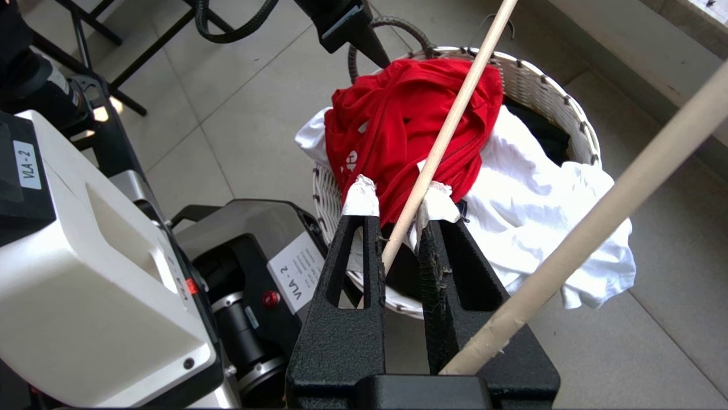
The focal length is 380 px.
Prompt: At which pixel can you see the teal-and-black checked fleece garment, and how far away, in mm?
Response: can't see any teal-and-black checked fleece garment

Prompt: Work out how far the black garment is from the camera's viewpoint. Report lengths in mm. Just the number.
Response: 513

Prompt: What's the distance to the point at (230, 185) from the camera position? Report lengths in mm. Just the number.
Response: 1126

